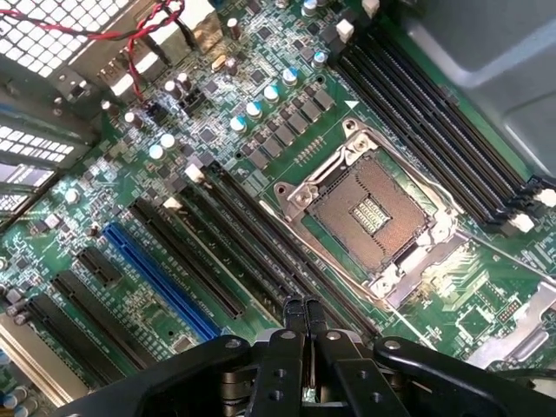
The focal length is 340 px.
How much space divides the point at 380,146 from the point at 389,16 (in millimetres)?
78

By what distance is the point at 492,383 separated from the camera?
82mm

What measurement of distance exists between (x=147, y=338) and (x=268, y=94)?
0.160 metres

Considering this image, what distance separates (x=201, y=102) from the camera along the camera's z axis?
0.661ft

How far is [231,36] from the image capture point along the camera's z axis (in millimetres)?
200

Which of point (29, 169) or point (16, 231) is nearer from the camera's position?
point (29, 169)

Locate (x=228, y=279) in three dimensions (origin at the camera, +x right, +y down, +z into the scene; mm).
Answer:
(-29, 40, 203)

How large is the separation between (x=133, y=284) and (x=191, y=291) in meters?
0.035

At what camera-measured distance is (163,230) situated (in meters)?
0.193

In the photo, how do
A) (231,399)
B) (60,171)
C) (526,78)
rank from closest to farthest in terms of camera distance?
(231,399)
(526,78)
(60,171)

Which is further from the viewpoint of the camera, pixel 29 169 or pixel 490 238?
pixel 490 238

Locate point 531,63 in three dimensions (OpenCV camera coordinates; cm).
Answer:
(11.7, -6.8, 15.6)

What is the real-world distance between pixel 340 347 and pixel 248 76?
161 mm

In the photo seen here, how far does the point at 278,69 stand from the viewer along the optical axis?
0.203 meters

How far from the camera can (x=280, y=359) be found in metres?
0.094

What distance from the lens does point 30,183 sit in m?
0.188

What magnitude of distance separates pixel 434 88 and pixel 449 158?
0.043 m

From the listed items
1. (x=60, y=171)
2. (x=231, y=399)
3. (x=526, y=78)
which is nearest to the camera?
(x=231, y=399)

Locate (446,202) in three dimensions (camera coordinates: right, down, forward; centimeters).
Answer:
(10.1, -0.6, 20.4)

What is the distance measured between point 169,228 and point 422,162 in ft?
0.508

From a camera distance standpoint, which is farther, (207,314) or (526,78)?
(207,314)

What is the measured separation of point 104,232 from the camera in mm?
194

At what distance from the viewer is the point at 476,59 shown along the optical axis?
18.2 centimetres
